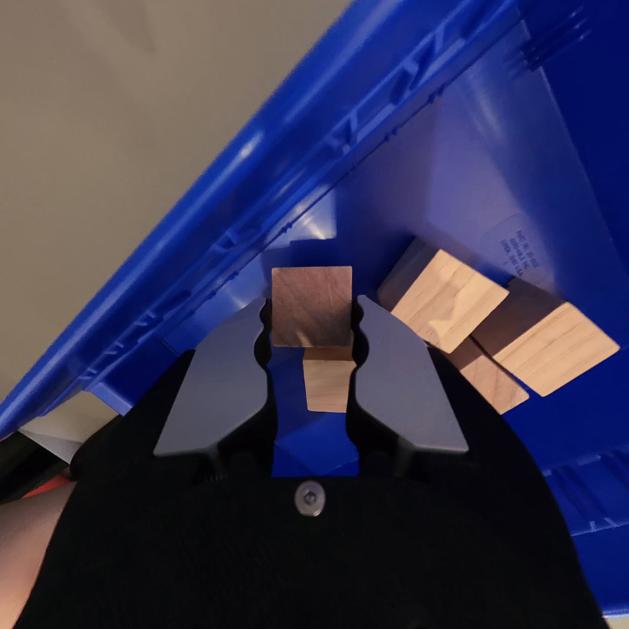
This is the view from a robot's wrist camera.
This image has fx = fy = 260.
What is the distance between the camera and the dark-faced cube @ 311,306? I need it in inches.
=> 5.1in
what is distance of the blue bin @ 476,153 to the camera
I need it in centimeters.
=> 12.8cm
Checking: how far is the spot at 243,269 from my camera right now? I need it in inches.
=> 6.6in
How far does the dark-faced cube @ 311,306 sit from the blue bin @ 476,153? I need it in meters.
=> 0.109m
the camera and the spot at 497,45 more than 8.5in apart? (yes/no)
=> no
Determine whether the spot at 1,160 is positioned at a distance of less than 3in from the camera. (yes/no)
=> no
